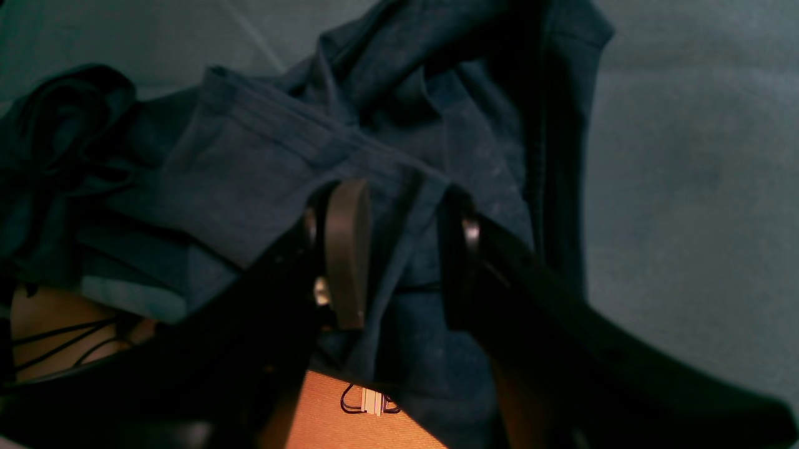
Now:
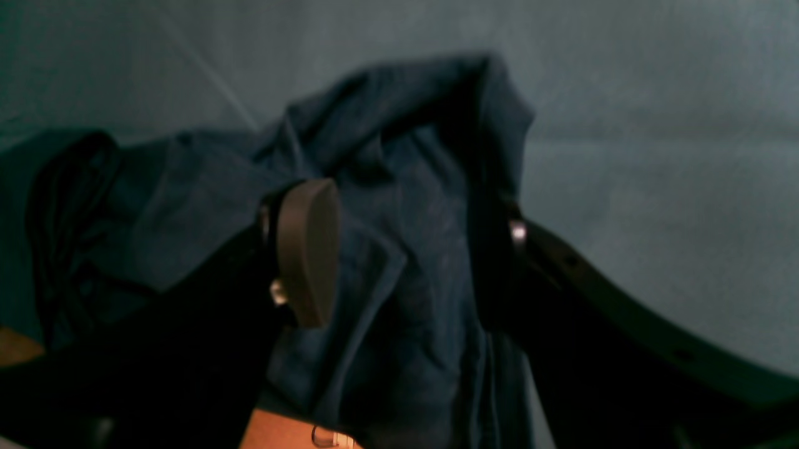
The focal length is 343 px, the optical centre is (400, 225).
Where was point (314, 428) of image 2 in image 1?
[346, 390]
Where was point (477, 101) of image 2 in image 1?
[541, 17]
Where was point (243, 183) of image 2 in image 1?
[275, 121]
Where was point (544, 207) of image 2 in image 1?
[612, 147]
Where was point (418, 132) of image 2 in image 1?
[467, 64]
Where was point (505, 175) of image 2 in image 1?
[572, 105]
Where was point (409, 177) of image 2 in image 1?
[455, 116]
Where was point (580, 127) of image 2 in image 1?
[661, 50]
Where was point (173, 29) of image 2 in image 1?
out of view
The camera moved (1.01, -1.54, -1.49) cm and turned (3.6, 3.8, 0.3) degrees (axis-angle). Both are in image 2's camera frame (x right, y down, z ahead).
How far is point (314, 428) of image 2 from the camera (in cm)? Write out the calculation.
In image 1: (346, 390)
Lens distortion: small
Corrected for the turn = (346, 390) rotated by (-3.6, -3.8, -0.3) degrees = (321, 420)
Shift in y = 420 − 428 = -8 px, too small to triangulate
Estimated depth ≈ 19.2 cm
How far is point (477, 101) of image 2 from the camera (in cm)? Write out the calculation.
In image 1: (541, 17)
Lens distortion: small
Corrected for the turn = (541, 17) rotated by (-3.6, -3.8, -0.3) degrees = (510, 49)
Shift in y = 49 − 101 = -52 px
Pixels from centre = 49 − 225 = -176 px
Depth = (focal length × move down − pixels from centre × move ahead) / shift = (343 × (-1.54) − (-176) × (-1.49)) / (-52) = (-528.22 − 262.24) / (-52) = -790.46 / (-52) = 15.2 cm
